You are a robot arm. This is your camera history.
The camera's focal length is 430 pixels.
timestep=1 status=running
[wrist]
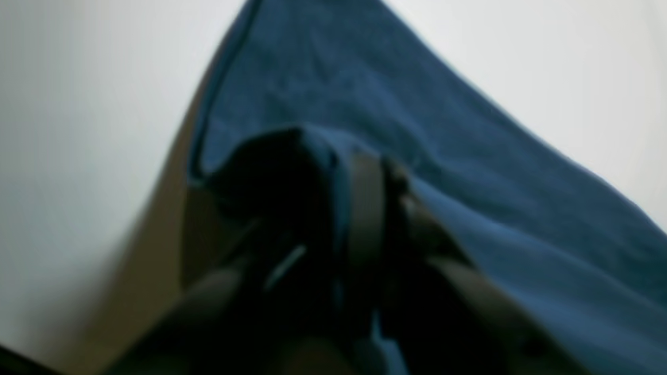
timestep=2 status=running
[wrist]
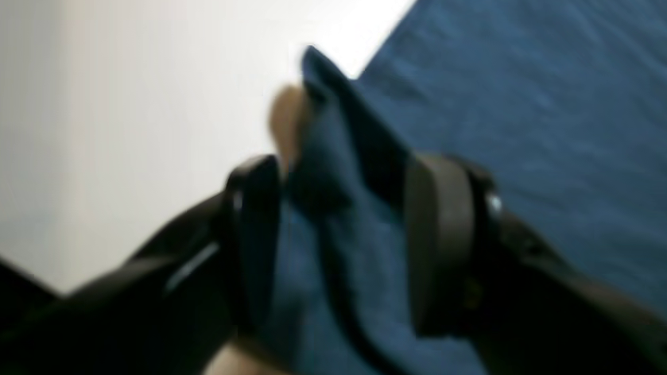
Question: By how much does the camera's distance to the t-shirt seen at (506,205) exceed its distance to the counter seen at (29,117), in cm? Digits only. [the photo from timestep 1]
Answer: 7.9

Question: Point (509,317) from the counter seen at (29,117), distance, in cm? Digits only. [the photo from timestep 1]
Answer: 19.5

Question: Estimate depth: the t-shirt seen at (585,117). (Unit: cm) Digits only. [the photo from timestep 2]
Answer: 21.9

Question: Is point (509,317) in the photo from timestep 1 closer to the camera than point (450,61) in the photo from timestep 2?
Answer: yes

